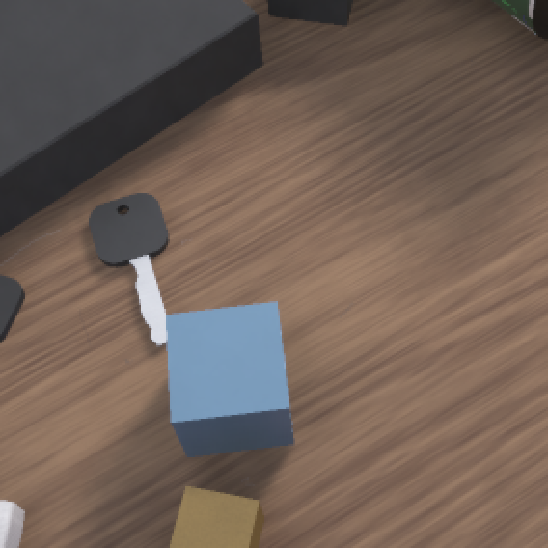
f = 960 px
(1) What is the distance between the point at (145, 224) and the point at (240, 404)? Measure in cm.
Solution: 8.5 cm.
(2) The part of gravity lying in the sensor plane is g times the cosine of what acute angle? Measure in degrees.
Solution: 62 deg.
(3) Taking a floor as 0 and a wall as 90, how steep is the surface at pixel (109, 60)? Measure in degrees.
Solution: 0 deg.
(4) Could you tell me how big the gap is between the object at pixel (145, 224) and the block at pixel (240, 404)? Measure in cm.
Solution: 0.6 cm.
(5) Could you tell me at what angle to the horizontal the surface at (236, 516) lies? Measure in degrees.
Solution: 0 deg.
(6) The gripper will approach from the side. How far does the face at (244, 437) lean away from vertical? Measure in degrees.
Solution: 0 deg.
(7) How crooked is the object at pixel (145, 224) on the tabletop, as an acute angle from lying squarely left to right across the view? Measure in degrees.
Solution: 72 deg.
